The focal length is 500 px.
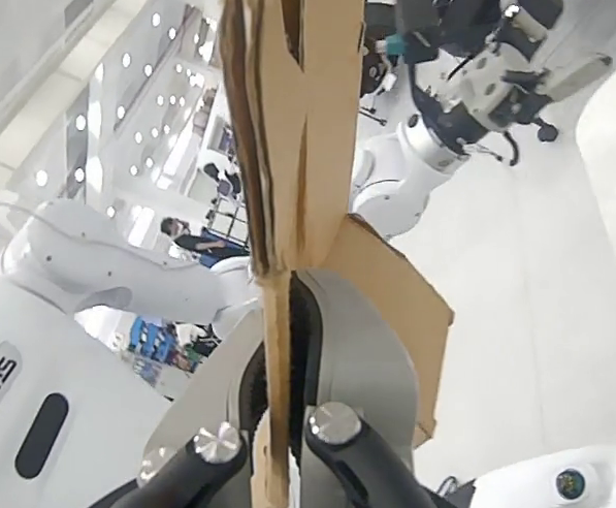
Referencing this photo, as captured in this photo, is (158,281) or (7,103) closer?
(158,281)

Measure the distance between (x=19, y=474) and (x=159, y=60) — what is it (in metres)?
7.136

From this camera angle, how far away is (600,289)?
1.407m

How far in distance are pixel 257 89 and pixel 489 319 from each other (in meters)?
1.832

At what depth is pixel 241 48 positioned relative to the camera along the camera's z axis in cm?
8.4

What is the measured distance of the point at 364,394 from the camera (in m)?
0.098

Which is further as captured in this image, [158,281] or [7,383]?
[158,281]

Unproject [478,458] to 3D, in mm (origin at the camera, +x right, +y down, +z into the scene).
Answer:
(530, 629, 1511)

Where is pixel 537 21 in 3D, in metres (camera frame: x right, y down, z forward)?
(0.211, -0.210, 0.497)

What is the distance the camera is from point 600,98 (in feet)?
2.125

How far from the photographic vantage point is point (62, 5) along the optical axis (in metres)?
5.504

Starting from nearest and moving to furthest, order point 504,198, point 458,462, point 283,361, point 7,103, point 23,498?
point 283,361, point 23,498, point 458,462, point 504,198, point 7,103

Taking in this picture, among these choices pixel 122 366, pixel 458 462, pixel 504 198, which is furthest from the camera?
pixel 504 198

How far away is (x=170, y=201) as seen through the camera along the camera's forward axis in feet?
20.983

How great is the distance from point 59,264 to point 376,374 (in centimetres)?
47.8

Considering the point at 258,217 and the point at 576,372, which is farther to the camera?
the point at 576,372

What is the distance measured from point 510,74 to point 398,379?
44.2 centimetres

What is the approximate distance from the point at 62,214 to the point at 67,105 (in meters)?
5.696

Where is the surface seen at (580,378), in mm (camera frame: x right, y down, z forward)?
(711, 327, 1324)

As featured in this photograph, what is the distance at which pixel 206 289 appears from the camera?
0.568m

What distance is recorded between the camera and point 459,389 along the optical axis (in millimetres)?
1755

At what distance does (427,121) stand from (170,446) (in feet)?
1.605

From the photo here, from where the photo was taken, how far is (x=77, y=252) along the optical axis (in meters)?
0.505
